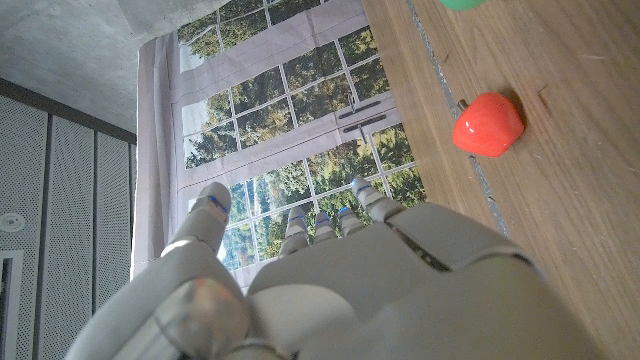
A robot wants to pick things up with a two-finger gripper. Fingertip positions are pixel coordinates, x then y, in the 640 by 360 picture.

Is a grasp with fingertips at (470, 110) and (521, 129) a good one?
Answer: Yes

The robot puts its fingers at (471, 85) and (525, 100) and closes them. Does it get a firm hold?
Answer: No

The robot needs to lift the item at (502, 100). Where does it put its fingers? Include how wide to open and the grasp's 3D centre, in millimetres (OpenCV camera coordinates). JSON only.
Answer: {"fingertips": [[487, 82], [492, 162]], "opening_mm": 77, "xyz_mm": [182, -58, 233]}

